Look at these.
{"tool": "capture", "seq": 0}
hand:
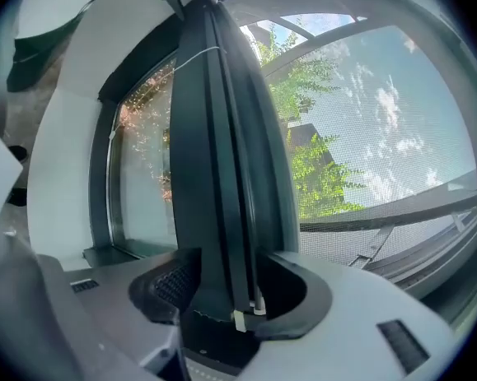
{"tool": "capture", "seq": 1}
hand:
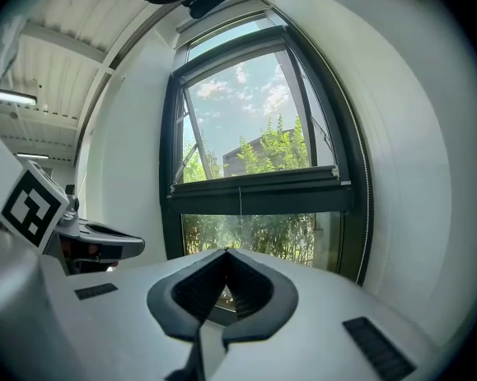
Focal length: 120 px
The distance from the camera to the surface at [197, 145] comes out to 74.3 cm.
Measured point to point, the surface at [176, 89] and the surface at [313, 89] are 71.9 cm apart.
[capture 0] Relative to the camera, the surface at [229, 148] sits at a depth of 10.8 cm.
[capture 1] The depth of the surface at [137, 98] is 38.8 cm.
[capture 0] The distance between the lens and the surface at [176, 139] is 12.5 cm.
